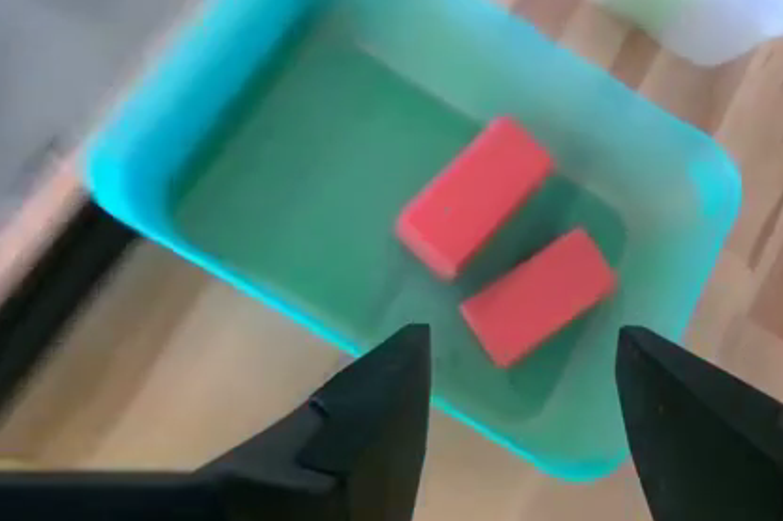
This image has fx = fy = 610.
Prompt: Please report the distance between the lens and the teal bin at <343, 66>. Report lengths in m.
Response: It's 0.263 m away.

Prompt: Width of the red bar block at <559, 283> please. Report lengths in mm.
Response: That'd be about 29 mm.

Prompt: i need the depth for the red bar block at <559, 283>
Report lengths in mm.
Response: 245 mm or so.

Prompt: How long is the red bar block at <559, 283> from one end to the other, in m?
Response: My estimate is 0.061 m.

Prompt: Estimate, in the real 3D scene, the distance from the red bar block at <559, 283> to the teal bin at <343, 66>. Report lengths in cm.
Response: Approximately 13.1 cm.

